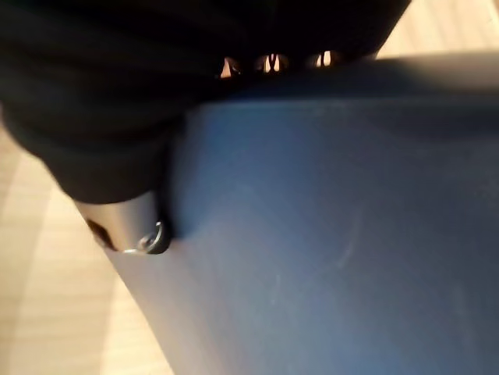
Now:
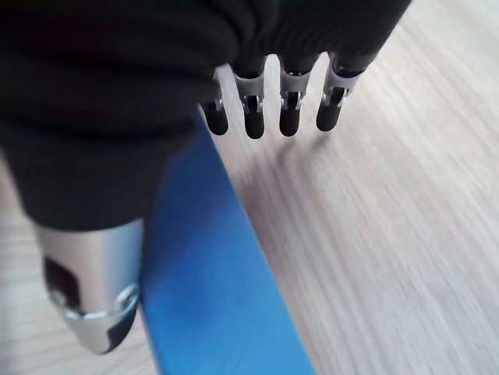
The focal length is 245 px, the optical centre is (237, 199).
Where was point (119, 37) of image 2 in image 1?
on the gripper
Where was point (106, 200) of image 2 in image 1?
on the gripper
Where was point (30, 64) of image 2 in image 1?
on the gripper
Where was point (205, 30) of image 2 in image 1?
on the gripper
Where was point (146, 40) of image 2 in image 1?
on the gripper
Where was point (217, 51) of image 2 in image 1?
on the gripper
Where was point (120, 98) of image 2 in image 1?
on the gripper
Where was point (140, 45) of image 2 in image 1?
on the gripper
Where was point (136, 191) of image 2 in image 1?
on the gripper
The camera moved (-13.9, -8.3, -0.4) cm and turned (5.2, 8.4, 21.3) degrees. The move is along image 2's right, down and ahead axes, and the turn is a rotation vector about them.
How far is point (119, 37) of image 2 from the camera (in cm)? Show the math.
Match in image 1: it moves with the camera, so can't triangulate
Depth by eye ≈ 4.2 cm
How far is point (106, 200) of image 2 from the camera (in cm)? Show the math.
Match in image 1: it moves with the camera, so can't triangulate
Depth by eye ≈ 5.6 cm
